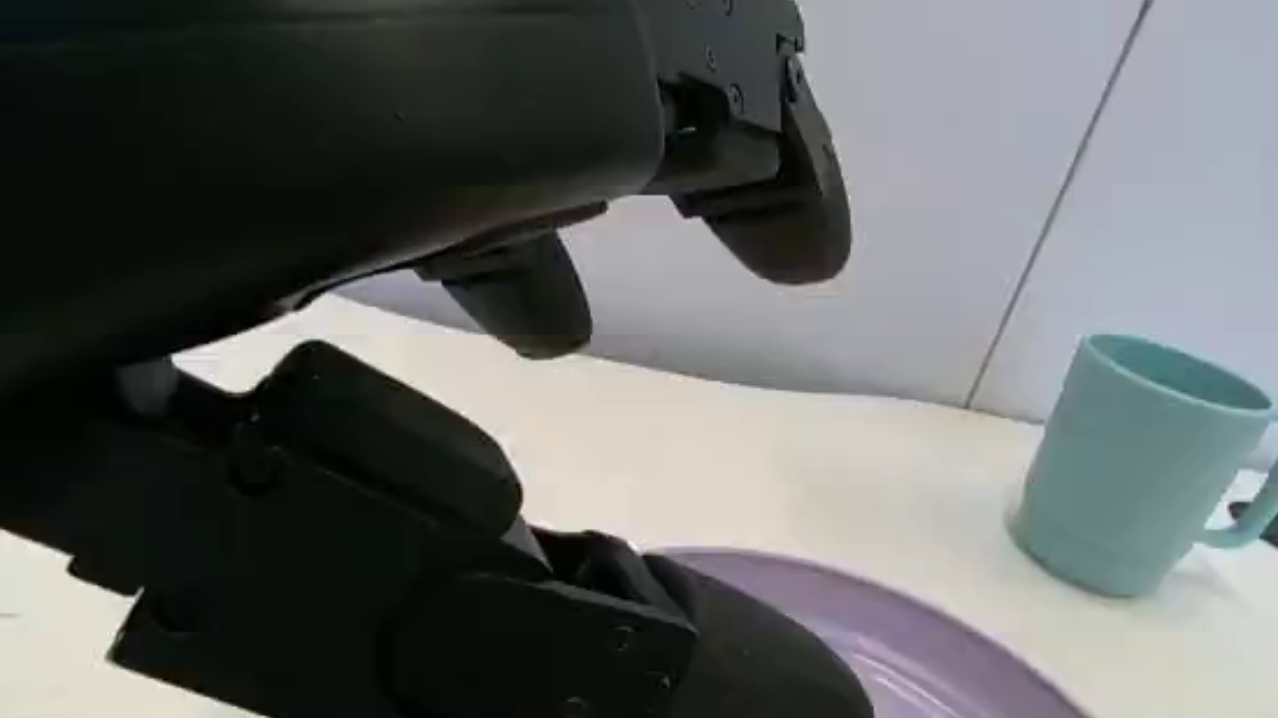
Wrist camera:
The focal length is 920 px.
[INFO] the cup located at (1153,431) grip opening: 100 millimeters.
